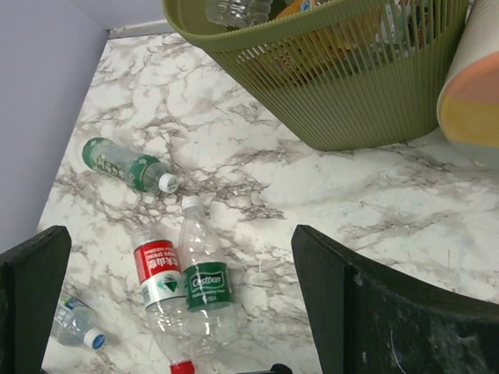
Is the label located at (207, 282) inside 0.6m of the manipulator's finger tips? Yes or no?
Answer:
Yes
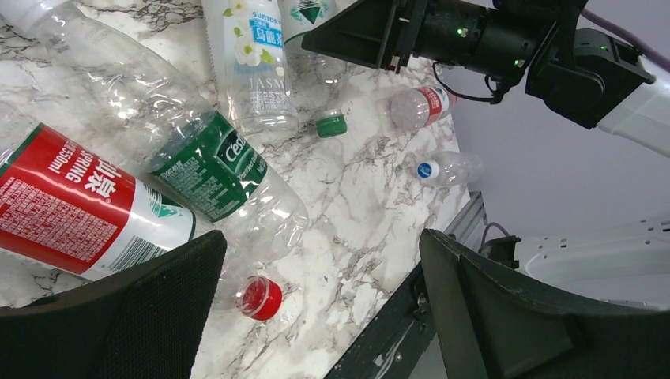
Is the red cap located at (261, 298) inside 0.2m of the manipulator's finger tips? Yes or no?
Answer:
Yes
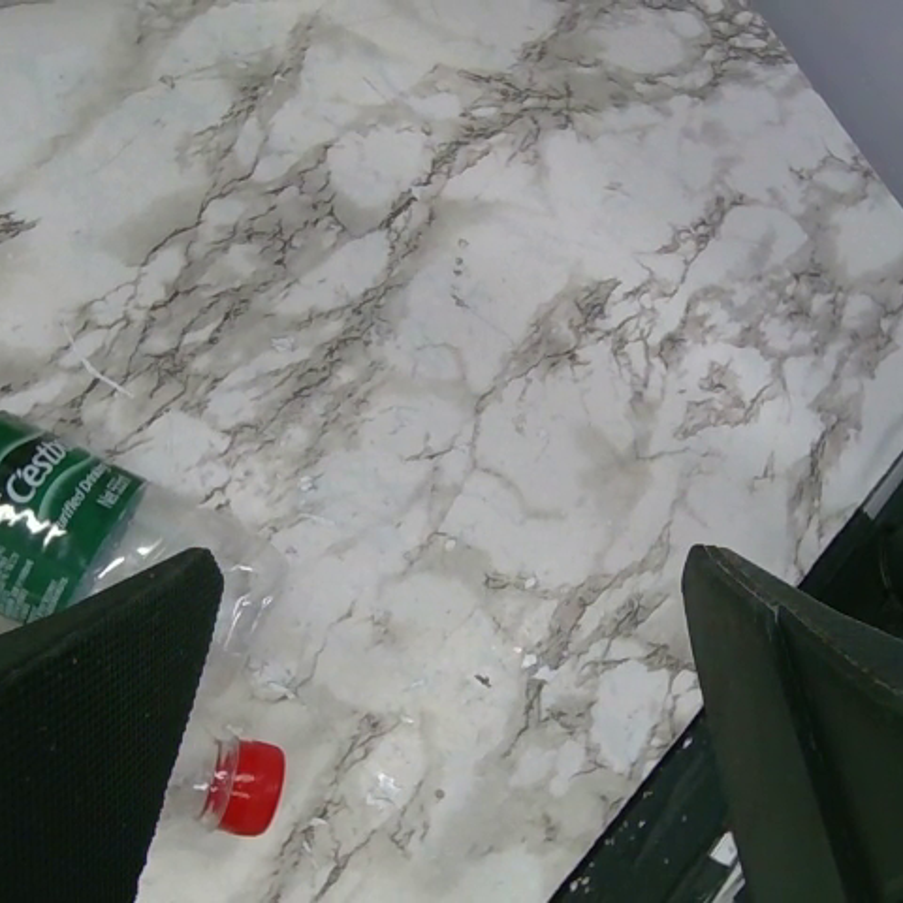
Is the label located at (25, 506) inside 0.09m of the manipulator's finger tips? Yes or no?
Answer:
No
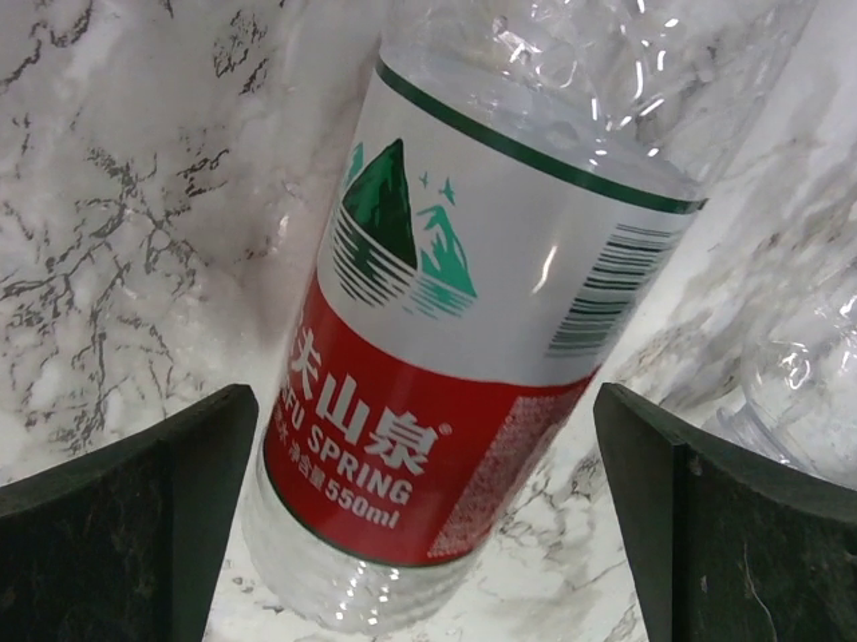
Is the label located at (493, 253) inside 0.03m of the manipulator's finger tips? Yes or no?
Answer:
No
